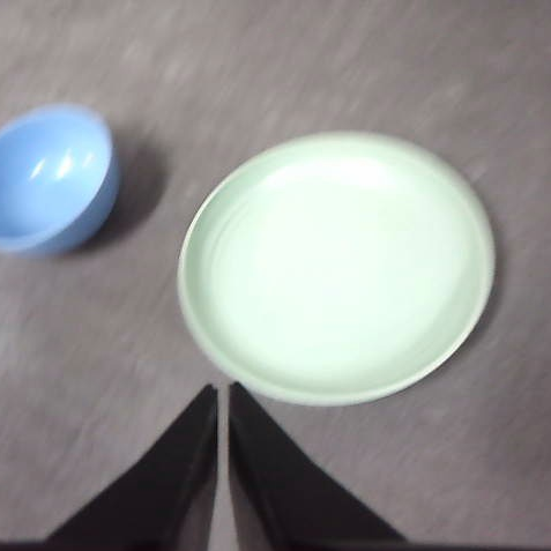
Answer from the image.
Quick question: does the green plate located at (335, 268) need to move left to line up with the motionless gripper? -> Yes.
Considering only the image's vertical axis, to reach the blue bowl located at (41, 184), which way does the green plate located at (335, 268) need to move? -> up
which way does the blue bowl located at (41, 184) need to move to get to the green plate located at (335, 268)? left or right? -> right
